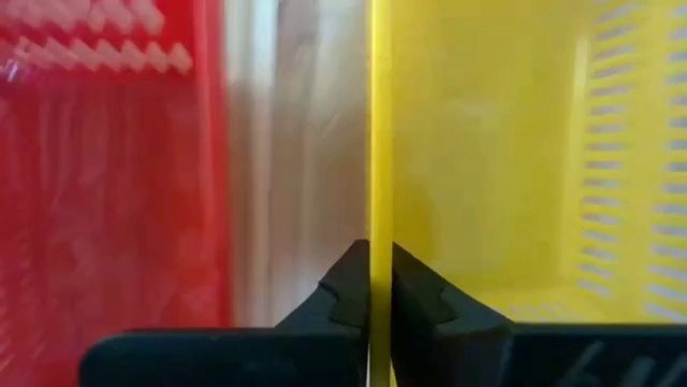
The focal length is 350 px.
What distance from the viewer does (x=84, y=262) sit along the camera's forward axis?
13.0 centimetres

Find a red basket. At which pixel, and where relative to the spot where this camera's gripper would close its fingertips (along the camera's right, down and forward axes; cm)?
[107, 194], offset (-9.9, -2.0, 1.9)

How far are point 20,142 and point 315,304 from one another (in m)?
0.131

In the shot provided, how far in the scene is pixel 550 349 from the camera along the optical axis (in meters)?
0.036

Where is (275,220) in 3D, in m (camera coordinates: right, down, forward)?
(-0.028, 0.010, 0.140)

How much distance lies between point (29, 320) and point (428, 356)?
152mm

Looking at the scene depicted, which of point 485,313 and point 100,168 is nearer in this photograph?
point 485,313

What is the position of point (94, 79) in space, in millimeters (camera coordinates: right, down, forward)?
(-91, -43, 125)

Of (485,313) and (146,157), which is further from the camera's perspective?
(146,157)

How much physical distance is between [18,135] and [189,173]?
5.9 centimetres

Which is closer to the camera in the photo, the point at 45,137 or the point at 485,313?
the point at 485,313

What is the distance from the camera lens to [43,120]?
4.87 inches

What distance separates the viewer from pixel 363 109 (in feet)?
0.459

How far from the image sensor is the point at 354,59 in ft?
0.452

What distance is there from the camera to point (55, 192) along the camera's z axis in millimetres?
127

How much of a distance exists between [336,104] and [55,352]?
145mm

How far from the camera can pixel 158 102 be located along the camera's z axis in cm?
12.8

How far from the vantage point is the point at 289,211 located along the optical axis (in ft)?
0.460
